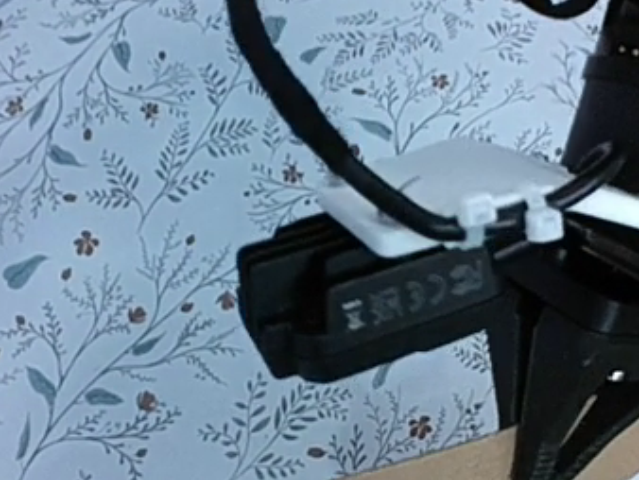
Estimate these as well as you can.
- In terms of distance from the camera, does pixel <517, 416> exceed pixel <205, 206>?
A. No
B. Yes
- A
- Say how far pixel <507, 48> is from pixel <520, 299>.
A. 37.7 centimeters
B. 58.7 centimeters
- A
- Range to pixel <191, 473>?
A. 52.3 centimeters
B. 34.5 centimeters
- B
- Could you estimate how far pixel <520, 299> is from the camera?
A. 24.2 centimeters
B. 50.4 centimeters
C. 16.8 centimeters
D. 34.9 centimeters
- C
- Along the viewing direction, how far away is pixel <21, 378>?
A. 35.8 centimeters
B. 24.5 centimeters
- A
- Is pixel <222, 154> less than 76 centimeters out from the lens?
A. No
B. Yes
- B
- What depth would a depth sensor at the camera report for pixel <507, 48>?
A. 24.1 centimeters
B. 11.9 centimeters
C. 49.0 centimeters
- C
